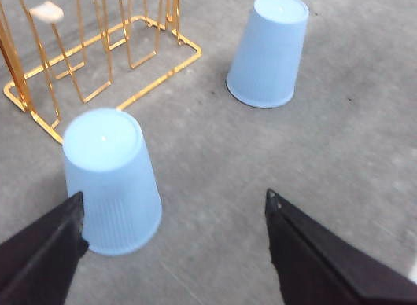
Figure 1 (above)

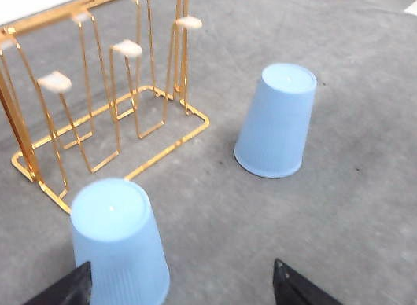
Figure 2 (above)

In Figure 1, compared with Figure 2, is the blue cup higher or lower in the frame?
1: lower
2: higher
2
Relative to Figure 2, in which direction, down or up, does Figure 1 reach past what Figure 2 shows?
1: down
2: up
1
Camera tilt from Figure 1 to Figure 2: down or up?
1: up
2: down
1
